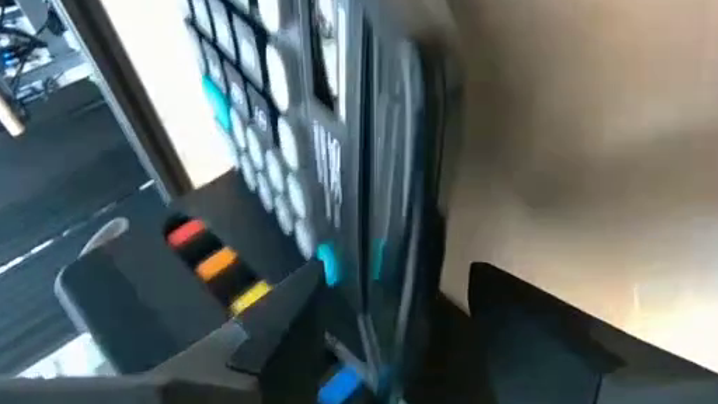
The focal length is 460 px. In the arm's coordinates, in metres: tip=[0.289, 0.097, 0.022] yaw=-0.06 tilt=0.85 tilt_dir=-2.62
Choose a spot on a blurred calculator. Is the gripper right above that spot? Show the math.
Blurred calculator: pixel (356, 187)
Going straight down, the gripper lands at: (401, 282)
Gap right in the image ≈ -0.014 m
Gap up in the image ≈ 0.023 m
Image right, in the arm's axes = (cos(yaw), sin(yaw)) = (cos(-0.06), sin(-0.06)) = (0.998, -0.060)
Image up, in the arm's axes = (-sin(yaw), cos(yaw)) = (0.060, 0.998)
Move = gap right × image right + gap up × image up = -0.014 × (0.998, -0.060) + 0.023 × (0.060, 0.998) = (-0.013, 0.024) m
Target = tip + move = (0.289, 0.097) + (-0.013, 0.024) = (0.276, 0.121) m
Length of the move = √((-0.013)² + 0.024²) = 0.027 m
Lined up (within 0.02 m)? 0.027 ≥ 0.02, so no
